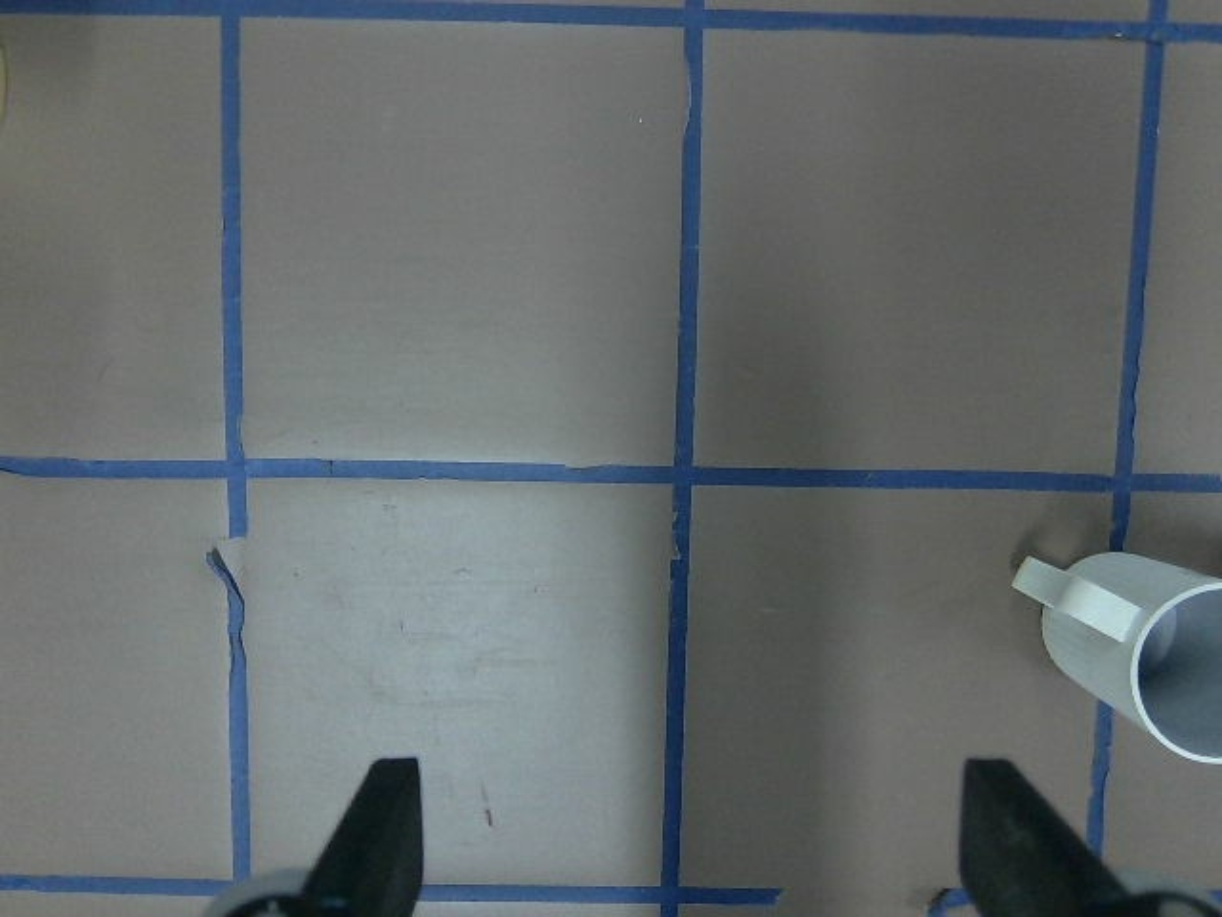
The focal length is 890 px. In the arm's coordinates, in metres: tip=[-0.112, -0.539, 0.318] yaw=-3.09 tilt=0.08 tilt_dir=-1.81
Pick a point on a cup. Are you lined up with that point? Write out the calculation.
Cup: pixel (1131, 621)
Spot straight below the gripper: (631, 543)
Error right in the picture ≈ 0.225 m
Error up in the picture ≈ -0.031 m
Picture right, in the arm's axes = (cos(yaw), sin(yaw)) = (cos(-3.09), sin(-3.09)) = (-0.999, -0.052)
Picture up, in the arm's axes = (-sin(yaw), cos(yaw)) = (0.052, -0.999)
Move = error right × picture right + error up × picture up = 0.225 × (-0.999, -0.052) + (-0.031) × (0.052, -0.999) = (-0.226, 0.019) m
New position = tip + move = (-0.112, -0.539) + (-0.226, 0.019) = (-0.338, -0.520) m
Length of the move = √((-0.226)² + 0.019²) = 0.227 m
Lined up (within 0.02 m)? 0.227 ≥ 0.02, so no
